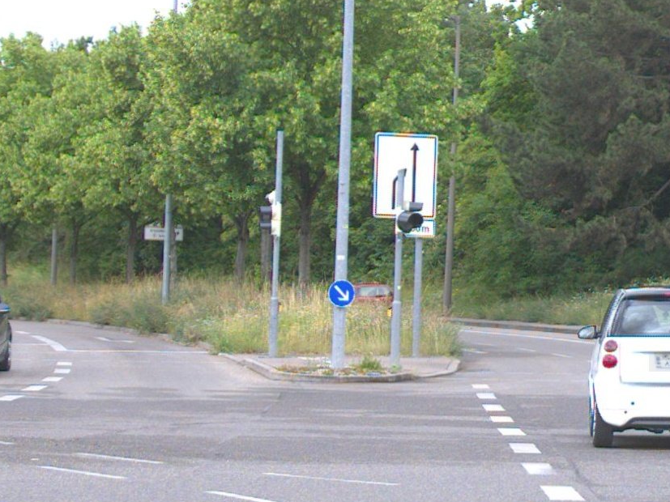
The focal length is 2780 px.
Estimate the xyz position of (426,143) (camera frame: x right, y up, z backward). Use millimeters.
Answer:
(1766, 2049, -53400)

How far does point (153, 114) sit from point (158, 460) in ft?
179

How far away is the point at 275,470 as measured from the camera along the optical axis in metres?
22.3

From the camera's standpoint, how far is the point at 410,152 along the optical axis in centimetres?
5330

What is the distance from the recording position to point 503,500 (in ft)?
63.1

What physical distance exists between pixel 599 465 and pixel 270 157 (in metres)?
37.7

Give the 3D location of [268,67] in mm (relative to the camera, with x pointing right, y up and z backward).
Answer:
(-1483, 4075, -62209)

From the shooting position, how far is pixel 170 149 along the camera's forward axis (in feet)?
253

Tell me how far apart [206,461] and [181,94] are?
4683 cm

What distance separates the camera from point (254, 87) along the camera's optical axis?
204 feet

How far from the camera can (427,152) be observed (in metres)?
53.4

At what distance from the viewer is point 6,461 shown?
23.2 m

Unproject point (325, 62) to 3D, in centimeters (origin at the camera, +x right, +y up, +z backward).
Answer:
(-21, 423, -6293)

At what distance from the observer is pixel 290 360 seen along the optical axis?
152ft

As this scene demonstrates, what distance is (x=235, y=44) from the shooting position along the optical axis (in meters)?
61.5
